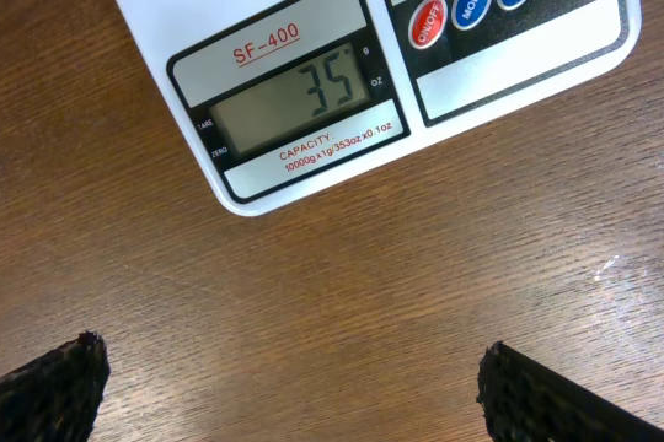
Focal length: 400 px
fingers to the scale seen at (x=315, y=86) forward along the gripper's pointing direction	7 cm.
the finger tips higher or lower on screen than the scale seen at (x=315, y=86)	Lower.
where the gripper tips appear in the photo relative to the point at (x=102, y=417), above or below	Above.
